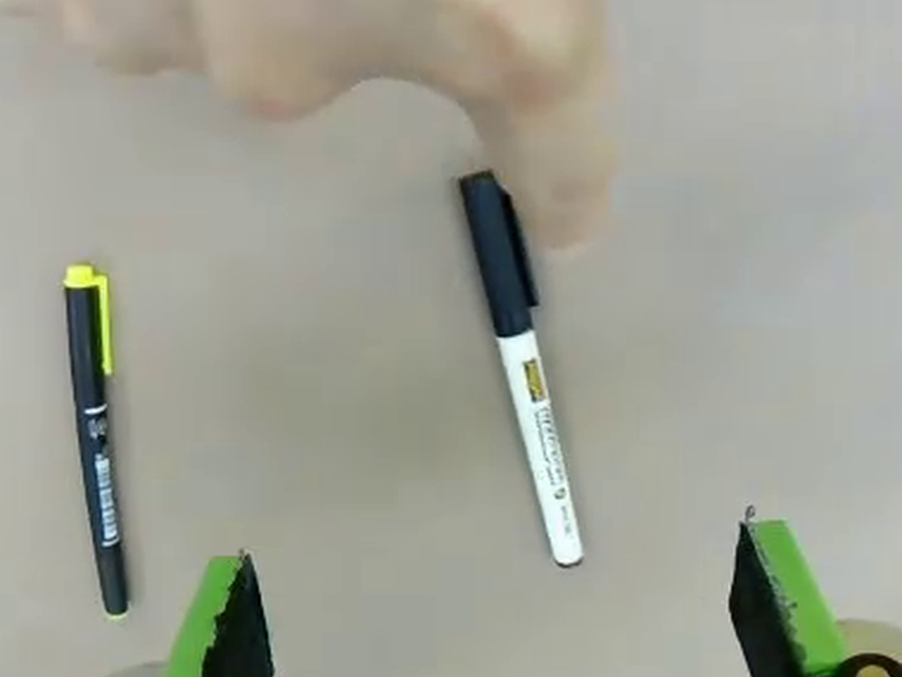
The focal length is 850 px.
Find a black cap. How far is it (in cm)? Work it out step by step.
Pixel: (492, 255)
Edges: (480, 171), (520, 330)
Size in the image = sqrt((520 - 480)^2 + (330 - 171)^2) = 164 px
Physical size ≈ 5.1 cm
Distance from the camera = focal length * physical size / size in the image = 850 * 5.1 / 164 = 26.4 cm
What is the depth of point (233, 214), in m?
0.26
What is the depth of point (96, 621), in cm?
30.5
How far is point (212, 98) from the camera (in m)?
0.25
